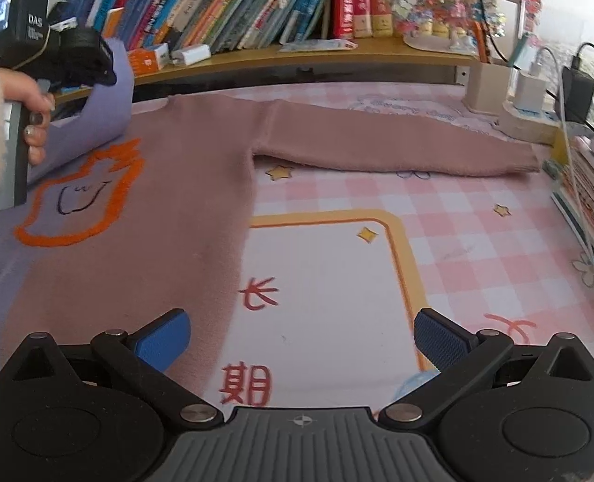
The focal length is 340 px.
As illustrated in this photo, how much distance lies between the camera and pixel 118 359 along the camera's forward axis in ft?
0.242

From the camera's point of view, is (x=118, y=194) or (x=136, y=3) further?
(x=136, y=3)

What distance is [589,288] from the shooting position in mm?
194

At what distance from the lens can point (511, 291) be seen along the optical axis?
205 mm

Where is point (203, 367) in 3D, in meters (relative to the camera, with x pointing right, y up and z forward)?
(-0.053, -0.071, 0.183)

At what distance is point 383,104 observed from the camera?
42.4 cm

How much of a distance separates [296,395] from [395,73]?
2.174 ft

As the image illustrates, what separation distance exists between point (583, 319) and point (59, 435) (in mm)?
275

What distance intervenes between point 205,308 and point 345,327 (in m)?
0.085

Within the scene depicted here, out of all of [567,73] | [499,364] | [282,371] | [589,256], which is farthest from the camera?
[567,73]

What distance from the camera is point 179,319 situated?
114 mm

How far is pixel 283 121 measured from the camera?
380 mm

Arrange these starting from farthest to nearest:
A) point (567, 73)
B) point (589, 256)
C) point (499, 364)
point (567, 73) → point (589, 256) → point (499, 364)

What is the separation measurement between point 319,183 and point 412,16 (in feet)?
1.240

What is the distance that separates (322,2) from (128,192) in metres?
0.440

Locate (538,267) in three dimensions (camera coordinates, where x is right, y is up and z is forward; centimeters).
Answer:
(18.0, -2.1, 21.6)

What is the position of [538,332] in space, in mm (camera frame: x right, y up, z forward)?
(154, -60, 179)

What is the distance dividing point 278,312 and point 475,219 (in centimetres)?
17.3

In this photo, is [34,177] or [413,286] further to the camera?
[34,177]

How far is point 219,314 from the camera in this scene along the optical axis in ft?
0.654

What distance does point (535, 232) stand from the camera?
240mm

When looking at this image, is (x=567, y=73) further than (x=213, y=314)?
Yes

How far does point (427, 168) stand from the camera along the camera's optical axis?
304 mm
